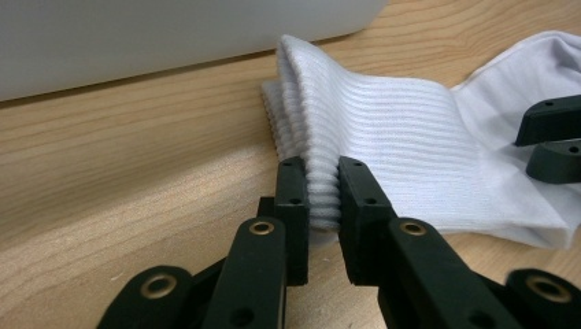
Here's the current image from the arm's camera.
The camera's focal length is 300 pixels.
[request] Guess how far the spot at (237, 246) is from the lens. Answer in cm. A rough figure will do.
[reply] 6 cm
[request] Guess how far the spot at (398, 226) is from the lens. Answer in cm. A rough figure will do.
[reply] 7 cm
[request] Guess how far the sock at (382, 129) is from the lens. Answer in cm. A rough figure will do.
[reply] 19 cm
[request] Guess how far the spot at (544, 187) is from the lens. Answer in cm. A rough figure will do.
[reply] 21 cm
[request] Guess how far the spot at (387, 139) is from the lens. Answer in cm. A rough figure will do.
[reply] 18 cm
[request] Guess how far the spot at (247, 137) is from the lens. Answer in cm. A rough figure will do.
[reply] 19 cm
